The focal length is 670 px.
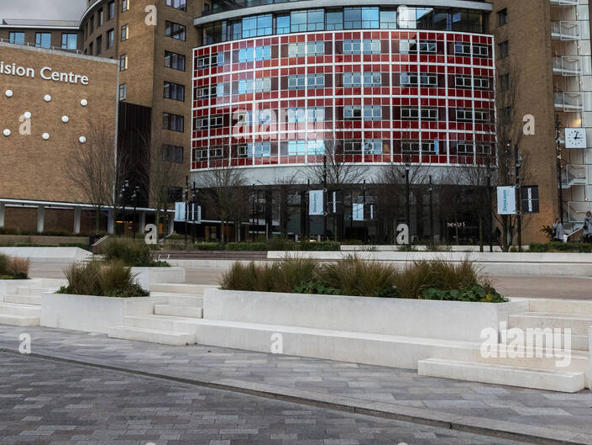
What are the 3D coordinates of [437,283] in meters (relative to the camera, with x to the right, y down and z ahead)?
(2.19, 0.93, 10.68)

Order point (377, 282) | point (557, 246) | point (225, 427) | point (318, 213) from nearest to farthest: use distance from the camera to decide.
point (225, 427) < point (377, 282) < point (557, 246) < point (318, 213)

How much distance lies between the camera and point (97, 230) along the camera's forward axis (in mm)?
54148

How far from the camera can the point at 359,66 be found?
208ft

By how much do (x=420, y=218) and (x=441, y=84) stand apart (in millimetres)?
13287

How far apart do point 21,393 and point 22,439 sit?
7.05 feet

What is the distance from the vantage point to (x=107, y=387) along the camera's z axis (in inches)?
325

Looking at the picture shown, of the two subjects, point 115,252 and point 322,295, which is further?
point 115,252

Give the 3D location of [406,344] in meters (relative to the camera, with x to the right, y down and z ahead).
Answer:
(1.55, 1.69, 9.69)

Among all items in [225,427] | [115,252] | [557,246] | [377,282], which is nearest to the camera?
[225,427]

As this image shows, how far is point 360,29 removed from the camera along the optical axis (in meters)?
63.9

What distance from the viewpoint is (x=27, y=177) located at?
56.6m

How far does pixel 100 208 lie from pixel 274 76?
23.1m

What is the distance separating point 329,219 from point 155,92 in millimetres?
22057

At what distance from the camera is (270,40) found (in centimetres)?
6540

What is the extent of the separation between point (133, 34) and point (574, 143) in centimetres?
4369

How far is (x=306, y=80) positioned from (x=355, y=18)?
7844 millimetres

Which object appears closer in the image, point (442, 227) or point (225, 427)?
point (225, 427)

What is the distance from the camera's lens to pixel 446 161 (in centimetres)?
6292

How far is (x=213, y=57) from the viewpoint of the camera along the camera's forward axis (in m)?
68.7

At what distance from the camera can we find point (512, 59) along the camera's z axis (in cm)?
6252

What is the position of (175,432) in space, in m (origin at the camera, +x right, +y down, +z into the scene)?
(-1.08, 1.86, 6.14)
